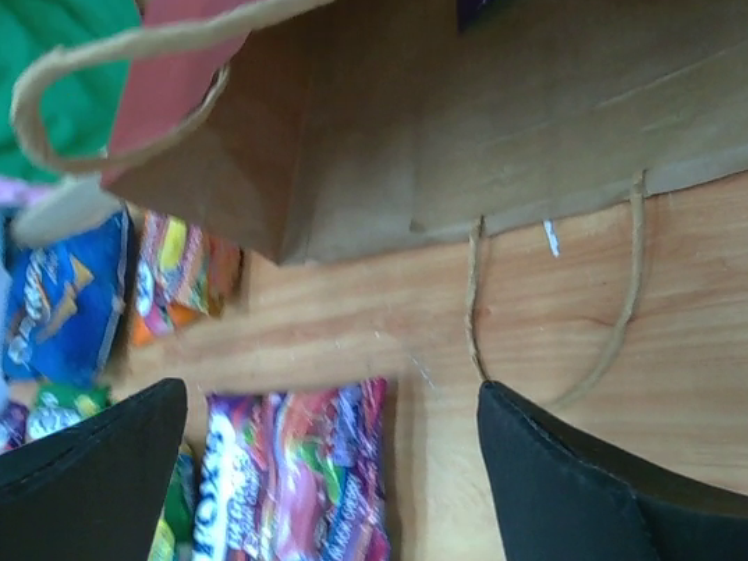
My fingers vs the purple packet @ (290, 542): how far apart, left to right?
26mm left.
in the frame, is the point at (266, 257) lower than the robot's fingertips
No.
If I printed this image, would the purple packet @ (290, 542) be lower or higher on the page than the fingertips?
Lower.
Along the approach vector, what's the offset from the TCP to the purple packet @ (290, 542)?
13mm.
